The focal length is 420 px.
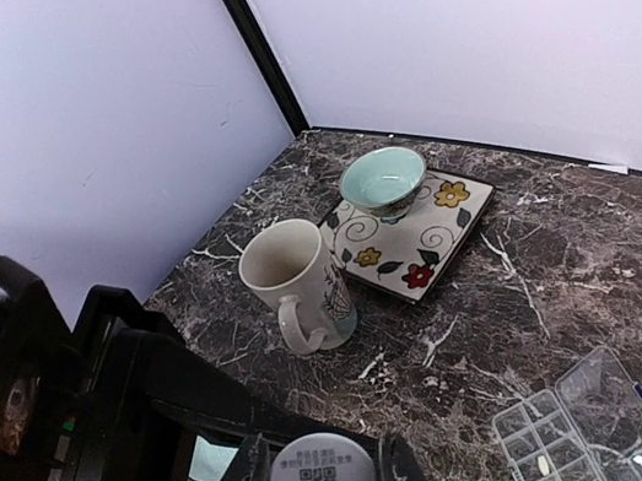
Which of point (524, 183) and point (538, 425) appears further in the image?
point (524, 183)

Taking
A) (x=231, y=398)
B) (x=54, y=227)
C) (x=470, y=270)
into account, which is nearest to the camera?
(x=231, y=398)

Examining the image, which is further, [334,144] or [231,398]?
[334,144]

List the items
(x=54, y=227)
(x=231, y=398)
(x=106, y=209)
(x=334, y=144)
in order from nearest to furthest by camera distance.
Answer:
(x=231, y=398), (x=54, y=227), (x=106, y=209), (x=334, y=144)

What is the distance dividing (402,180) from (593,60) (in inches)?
12.27

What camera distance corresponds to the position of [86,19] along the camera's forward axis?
53.4 cm

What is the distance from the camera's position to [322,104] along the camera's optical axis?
2.722 ft

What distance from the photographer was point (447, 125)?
0.670m

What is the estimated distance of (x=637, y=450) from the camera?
269 millimetres

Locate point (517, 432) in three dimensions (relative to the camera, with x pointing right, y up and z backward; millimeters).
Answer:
(181, -177, -333)

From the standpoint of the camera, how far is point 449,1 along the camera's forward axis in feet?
1.624

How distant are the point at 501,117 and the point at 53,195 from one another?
707 mm

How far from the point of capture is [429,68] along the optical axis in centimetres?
60.3

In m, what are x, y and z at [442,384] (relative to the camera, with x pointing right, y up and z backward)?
(0.123, -0.147, -0.399)

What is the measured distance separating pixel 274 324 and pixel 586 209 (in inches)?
17.06

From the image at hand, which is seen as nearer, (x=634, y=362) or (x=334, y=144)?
(x=634, y=362)

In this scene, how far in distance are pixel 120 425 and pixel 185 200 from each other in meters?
0.699

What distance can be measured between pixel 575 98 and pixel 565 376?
0.368 meters

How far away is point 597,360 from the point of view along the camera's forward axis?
1.127ft

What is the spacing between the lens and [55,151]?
21.94 inches

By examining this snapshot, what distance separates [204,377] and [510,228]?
47.2 cm

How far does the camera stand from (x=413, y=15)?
1.795ft

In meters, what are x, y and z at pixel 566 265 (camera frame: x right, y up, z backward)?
(0.283, -0.029, -0.428)
